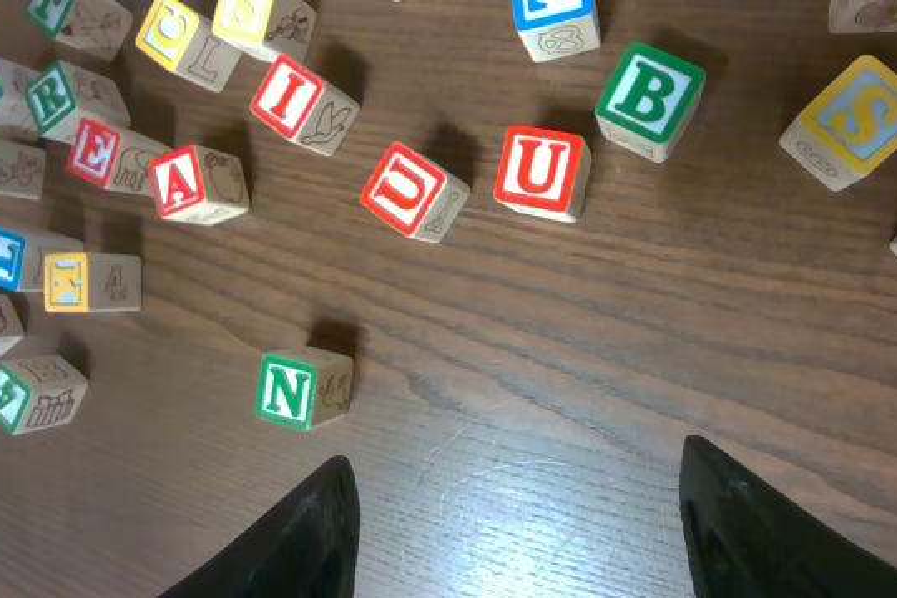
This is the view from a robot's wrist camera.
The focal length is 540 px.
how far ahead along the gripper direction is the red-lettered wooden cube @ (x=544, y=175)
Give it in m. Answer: About 0.134 metres.
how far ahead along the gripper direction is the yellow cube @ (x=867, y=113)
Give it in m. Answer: About 0.113 metres.
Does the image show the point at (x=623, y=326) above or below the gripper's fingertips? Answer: The point at (x=623, y=326) appears above the gripper's fingertips in the image.
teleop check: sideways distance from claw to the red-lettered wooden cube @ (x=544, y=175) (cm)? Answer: Roughly 1.5 centimetres to the right for the red-lettered wooden cube @ (x=544, y=175).
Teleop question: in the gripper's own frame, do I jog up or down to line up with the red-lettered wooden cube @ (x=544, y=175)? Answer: In the gripper's frame, the vertical direction toward the red-lettered wooden cube @ (x=544, y=175) is up.
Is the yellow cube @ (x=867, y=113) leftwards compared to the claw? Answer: No.
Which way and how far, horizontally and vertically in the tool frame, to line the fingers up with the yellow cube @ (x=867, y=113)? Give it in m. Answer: The alignment correction needed for the yellow cube @ (x=867, y=113) in the gripper's own frame is 0.119 metres to the right and 0.053 metres up.
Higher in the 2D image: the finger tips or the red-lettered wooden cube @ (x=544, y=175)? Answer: The red-lettered wooden cube @ (x=544, y=175) is higher in the 2D image.
